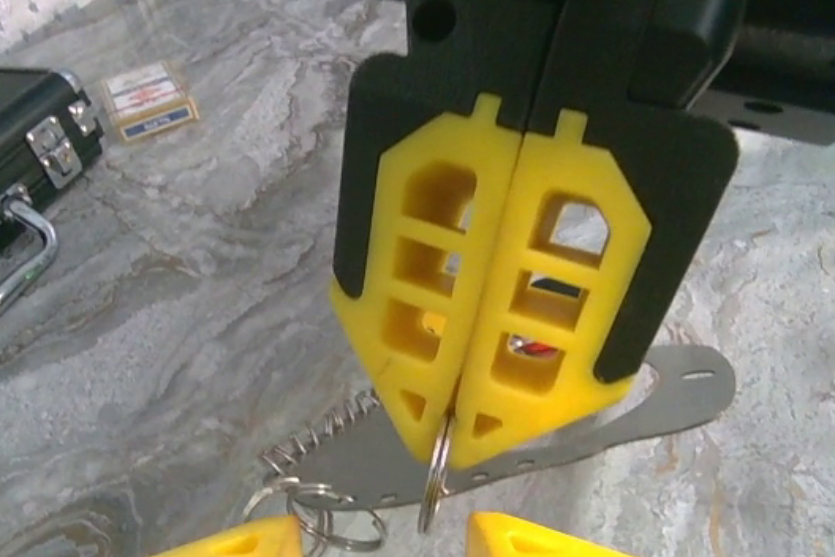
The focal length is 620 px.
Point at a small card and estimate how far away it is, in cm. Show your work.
Location: (147, 97)
Opposite edges: (110, 112), (182, 88)
Size in the image = √((182 − 110)² + (112 − 88)²) = 76 px
True size ≈ 5.5 cm
Distance from the camera = focal length × true size ÷ size in the image = 620 × 5.5 ÷ 76 = 44.9 cm
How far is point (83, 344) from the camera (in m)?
0.32
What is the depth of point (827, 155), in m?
0.34
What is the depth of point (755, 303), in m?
0.28
